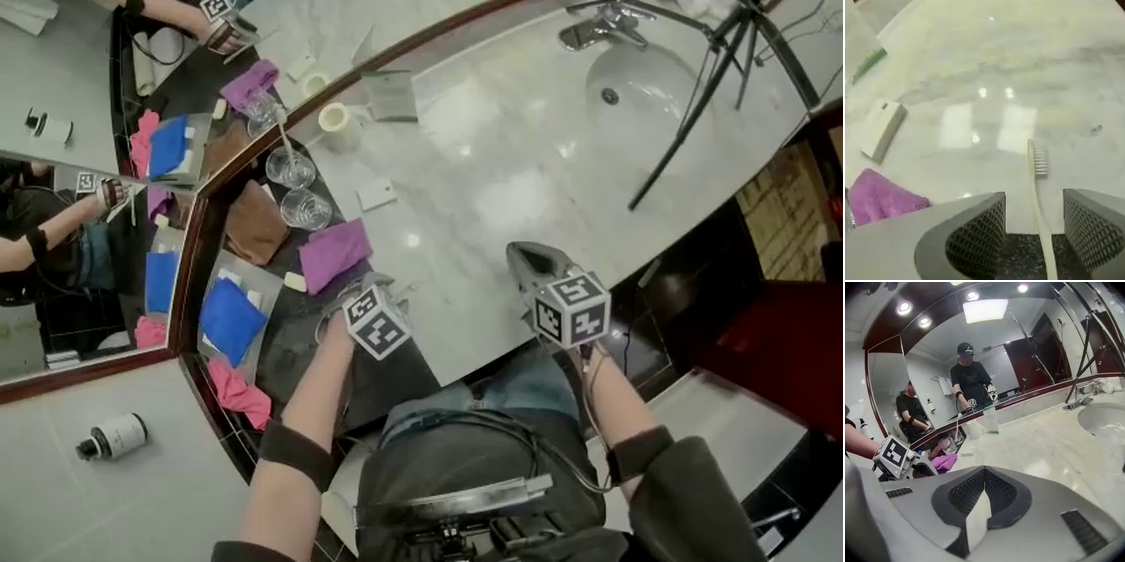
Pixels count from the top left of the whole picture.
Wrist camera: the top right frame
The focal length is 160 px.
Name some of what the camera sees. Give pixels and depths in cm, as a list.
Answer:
- cream toothbrush (1046, 244): 11.6 cm

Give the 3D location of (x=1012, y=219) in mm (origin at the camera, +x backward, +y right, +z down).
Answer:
(-132, 21, 70)

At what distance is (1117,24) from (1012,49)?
0.23 metres

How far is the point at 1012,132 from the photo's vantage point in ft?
0.52

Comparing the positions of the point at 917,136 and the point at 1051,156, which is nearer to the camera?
the point at 1051,156

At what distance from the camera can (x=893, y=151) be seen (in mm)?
188

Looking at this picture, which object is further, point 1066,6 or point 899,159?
point 1066,6

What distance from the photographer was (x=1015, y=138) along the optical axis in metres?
0.16

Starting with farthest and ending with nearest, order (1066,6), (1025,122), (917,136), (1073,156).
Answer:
1. (1066,6)
2. (917,136)
3. (1025,122)
4. (1073,156)

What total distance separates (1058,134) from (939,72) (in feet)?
0.60

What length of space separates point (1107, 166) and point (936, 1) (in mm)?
537

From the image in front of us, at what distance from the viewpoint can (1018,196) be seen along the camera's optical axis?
0.450 ft

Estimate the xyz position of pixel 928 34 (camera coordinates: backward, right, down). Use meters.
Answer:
(-0.271, -0.122, -0.198)

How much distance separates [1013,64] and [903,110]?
15.5 centimetres

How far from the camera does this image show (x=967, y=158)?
0.16m

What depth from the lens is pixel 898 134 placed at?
195mm

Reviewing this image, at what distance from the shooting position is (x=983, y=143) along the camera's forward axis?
0.535 feet

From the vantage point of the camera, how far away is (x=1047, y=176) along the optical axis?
13.5 centimetres
